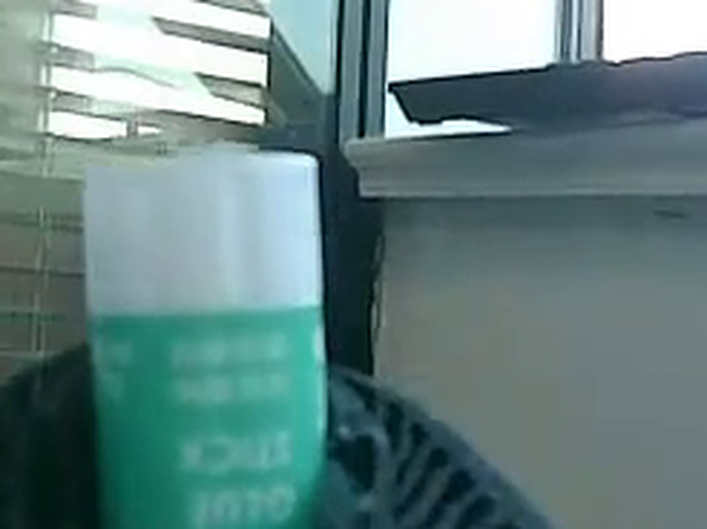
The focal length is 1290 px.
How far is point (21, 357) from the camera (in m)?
0.667
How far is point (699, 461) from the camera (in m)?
0.537
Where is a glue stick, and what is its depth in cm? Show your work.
Position in the image: (205, 271)
Opposite edges: (101, 499), (317, 490)
Span in the image = √((317 − 101)² + (499 − 490)²) = 216 px
Physical span ≈ 1.9 cm
Depth = focal length × physical span / span in the image = 1290 × 1.9 / 216 = 11.3 cm
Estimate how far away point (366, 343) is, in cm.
72.1
